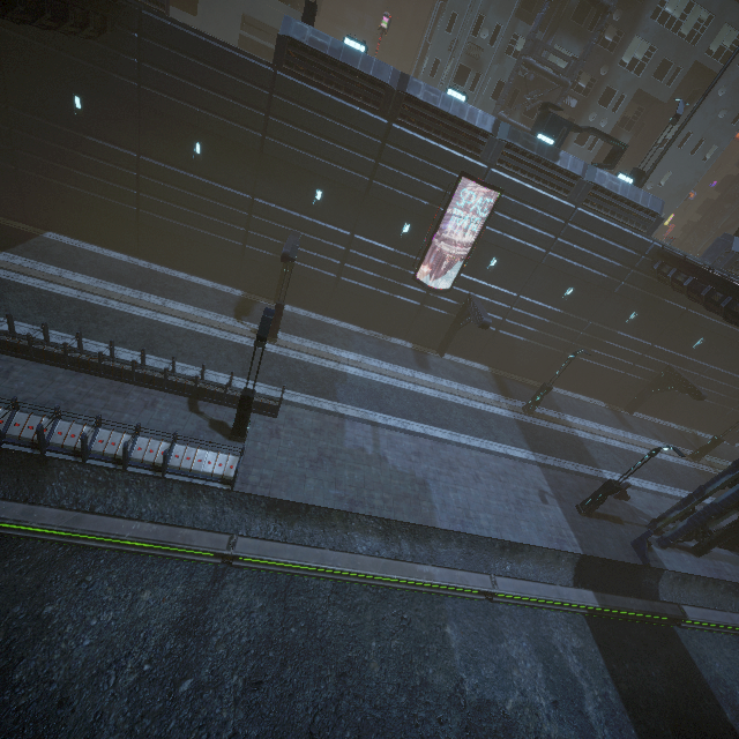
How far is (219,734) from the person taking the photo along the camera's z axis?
9.20 m

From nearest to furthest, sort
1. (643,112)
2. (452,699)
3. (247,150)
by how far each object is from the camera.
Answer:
(452,699) < (247,150) < (643,112)

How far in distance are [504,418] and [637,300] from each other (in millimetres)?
12988

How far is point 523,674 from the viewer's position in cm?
1288

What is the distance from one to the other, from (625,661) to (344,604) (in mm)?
11743

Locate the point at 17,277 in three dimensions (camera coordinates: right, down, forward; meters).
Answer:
(-16.88, -4.41, 17.73)

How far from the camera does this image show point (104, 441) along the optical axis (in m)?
12.3

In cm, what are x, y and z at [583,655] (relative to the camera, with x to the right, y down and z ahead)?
(825, 1101, 1423)

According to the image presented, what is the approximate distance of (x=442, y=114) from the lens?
63.6 feet

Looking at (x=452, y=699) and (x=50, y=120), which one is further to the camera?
(x=50, y=120)

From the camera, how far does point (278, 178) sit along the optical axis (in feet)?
67.6

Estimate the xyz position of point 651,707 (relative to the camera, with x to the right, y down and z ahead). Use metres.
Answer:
(10.39, 12.43, 13.60)

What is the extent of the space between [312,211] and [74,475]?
17126 millimetres

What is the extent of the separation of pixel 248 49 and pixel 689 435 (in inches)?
1882

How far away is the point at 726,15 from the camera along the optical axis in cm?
2780

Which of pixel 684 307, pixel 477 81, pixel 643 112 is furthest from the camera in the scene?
pixel 643 112

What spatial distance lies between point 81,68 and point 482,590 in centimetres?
2898

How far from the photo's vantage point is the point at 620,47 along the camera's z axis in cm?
2869

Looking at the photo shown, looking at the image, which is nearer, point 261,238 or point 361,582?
point 361,582

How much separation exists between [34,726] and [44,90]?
25079 millimetres

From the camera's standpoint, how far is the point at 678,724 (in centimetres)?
1345

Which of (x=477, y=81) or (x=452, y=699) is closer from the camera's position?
(x=452, y=699)

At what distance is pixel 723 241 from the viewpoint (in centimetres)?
2523
